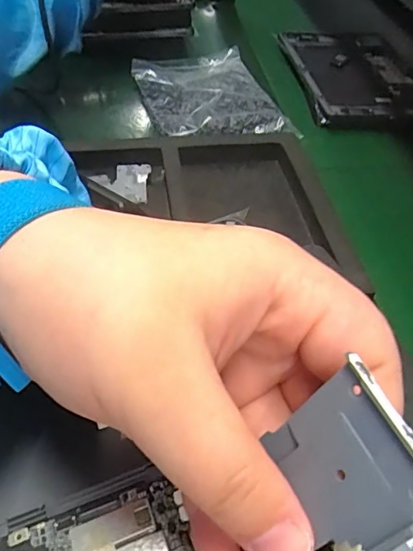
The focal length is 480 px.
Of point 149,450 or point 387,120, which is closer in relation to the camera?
point 149,450

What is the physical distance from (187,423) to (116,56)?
0.630 m

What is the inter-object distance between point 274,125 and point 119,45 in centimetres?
27.6

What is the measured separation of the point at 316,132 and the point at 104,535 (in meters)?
0.499

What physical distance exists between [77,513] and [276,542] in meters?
0.076

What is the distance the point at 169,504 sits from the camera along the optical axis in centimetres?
15.5

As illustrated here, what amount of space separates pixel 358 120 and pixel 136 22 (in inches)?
12.66

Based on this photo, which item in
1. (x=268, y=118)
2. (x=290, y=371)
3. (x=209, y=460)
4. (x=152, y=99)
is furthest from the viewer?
(x=152, y=99)

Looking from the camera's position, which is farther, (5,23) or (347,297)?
(5,23)

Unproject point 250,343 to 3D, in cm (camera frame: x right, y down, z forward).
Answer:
(1.2, 1.9, 13.0)

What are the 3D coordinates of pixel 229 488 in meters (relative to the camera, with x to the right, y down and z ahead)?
(0.005, 0.045, 0.101)

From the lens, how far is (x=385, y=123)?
0.558 meters

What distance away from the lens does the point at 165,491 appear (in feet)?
0.517

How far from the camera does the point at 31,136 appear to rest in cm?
16.1

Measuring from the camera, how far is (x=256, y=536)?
0.105 metres

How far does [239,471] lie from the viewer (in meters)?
0.101

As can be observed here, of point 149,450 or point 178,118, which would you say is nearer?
point 149,450

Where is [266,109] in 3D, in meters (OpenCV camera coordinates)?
(0.067, -0.185, 0.540)

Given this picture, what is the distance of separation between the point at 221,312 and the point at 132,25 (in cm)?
63.8

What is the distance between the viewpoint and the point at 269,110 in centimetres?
53.9

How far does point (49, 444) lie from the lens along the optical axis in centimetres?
17.3

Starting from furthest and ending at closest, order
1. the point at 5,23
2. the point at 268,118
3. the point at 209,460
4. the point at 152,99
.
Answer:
the point at 152,99 → the point at 268,118 → the point at 5,23 → the point at 209,460

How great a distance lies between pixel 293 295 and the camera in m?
0.116
